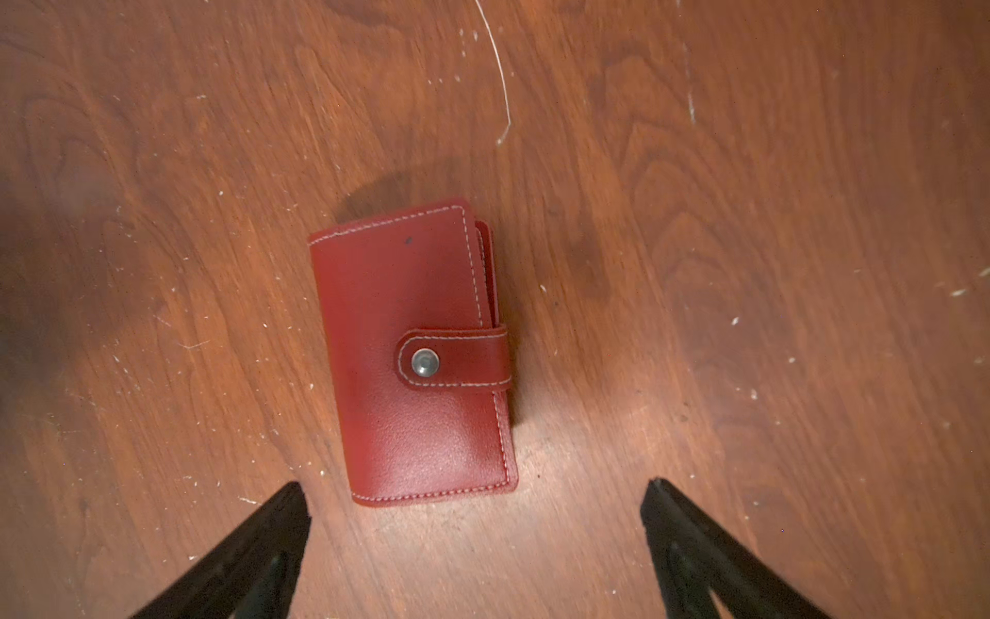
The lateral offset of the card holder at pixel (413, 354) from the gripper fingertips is 0.02 m to the left.
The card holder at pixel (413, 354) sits 0.13 m from the camera.
